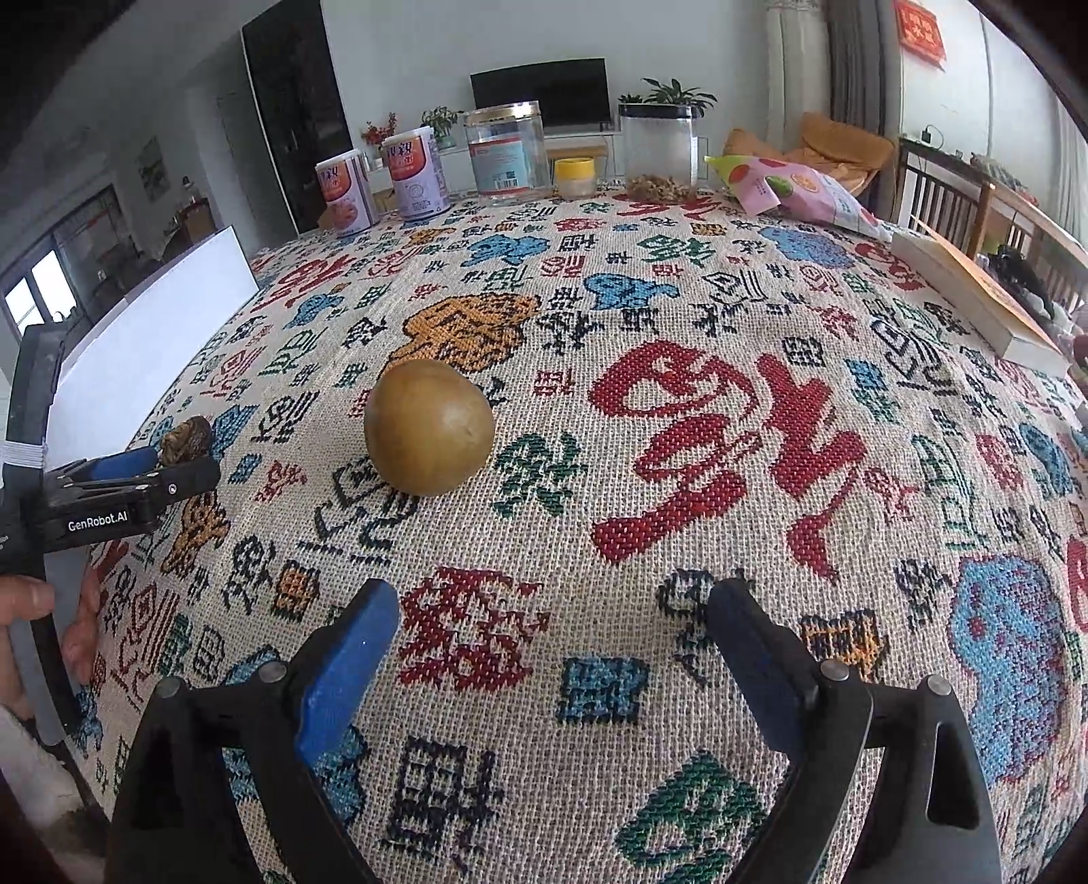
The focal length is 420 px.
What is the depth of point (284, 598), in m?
0.131
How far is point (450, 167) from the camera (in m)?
2.245
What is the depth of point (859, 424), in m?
0.150
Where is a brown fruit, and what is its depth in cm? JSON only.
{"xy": [429, 427], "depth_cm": 13.1}
